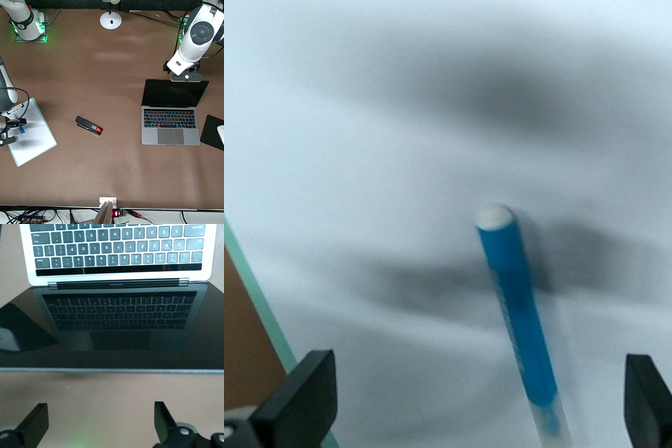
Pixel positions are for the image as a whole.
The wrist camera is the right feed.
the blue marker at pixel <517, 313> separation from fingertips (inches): 2.3
